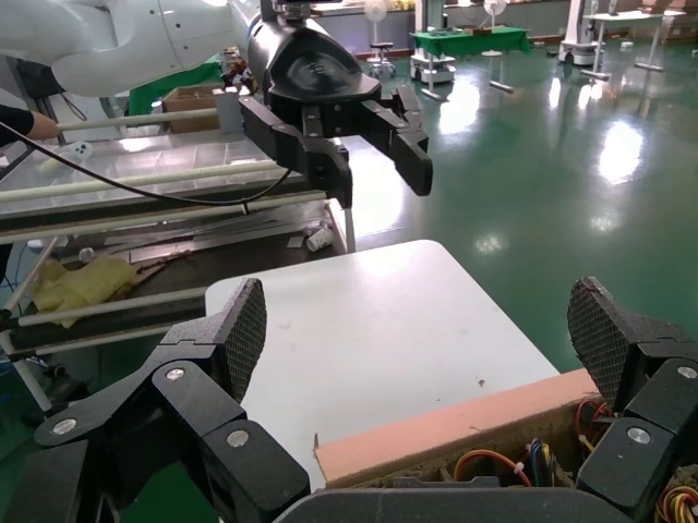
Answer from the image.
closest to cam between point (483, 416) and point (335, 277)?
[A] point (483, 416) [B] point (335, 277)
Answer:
A
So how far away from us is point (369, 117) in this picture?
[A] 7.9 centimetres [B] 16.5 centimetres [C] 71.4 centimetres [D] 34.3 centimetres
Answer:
D
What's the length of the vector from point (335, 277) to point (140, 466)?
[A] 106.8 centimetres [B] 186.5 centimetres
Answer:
A
